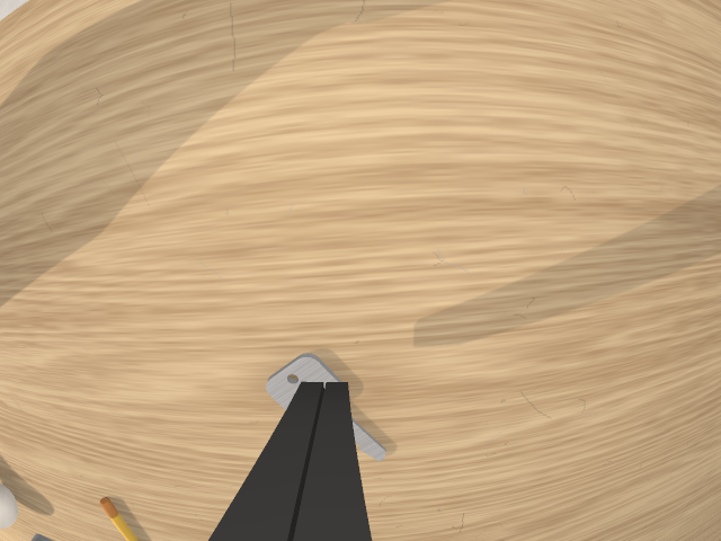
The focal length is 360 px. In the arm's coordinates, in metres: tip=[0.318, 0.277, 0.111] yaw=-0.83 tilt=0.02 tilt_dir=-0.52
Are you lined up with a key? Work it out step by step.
Key: pixel (316, 372)
Spot straight below the gripper: (330, 364)
Gap right in the picture ≈ -0.005 m
Gap up in the picture ≈ -0.001 m
Picture right, in the arm's axes = (cos(yaw), sin(yaw)) = (cos(-0.83), sin(-0.83)) = (0.675, -0.738)
Picture up, in the arm's axes = (-sin(yaw), cos(yaw)) = (0.738, 0.675)
Move = gap right × picture right + gap up × picture up = -0.005 × (0.675, -0.738) + (-0.001) × (0.738, 0.675) = (-0.004, 0.003) m
Target = tip + move = (0.318, 0.277) + (-0.004, 0.003) = (0.314, 0.280) m
Length of the move = √((-0.004)² + 0.003²) = 0.005 m
Lined up (within 0.02 m)? 0.005 < 0.02, so yes
